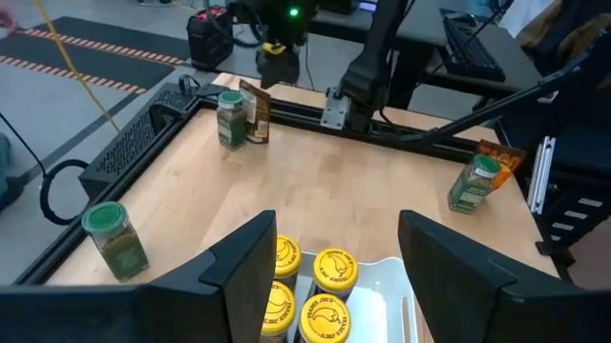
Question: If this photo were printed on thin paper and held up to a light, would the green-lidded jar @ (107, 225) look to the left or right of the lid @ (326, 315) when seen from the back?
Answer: right

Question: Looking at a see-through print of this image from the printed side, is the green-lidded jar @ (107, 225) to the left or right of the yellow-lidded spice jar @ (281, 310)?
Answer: left

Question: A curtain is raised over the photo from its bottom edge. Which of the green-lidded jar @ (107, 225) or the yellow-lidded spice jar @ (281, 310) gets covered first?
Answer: the yellow-lidded spice jar

